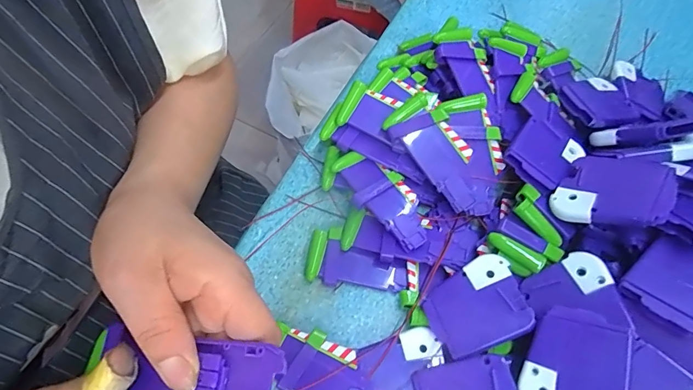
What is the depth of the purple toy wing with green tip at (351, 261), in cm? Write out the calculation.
Opposite edges: (306, 256), (395, 270)
Physical size ≈ 6.7 cm
Apparent size = √((395 - 306)² + (270 - 256)²) = 90 px
Focal length ≈ 400 px
Distance = focal length × physical size / apparent size = 400 × 6.7 / 90 = 29.8 cm
